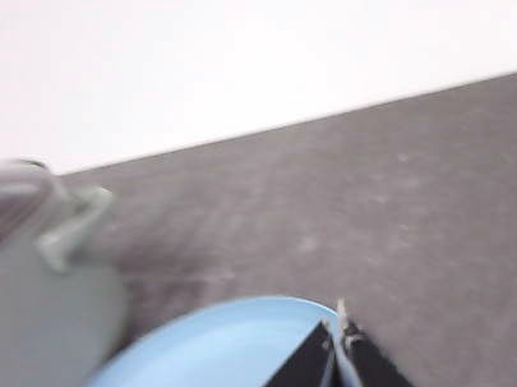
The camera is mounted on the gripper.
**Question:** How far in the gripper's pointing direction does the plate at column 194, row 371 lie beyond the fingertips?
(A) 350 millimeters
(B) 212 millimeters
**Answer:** B

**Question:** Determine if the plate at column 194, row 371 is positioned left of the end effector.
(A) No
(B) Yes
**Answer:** B

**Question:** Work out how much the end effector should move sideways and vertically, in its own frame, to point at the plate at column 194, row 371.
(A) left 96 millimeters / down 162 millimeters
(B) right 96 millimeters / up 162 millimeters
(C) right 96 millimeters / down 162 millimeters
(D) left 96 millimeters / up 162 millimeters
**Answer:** A

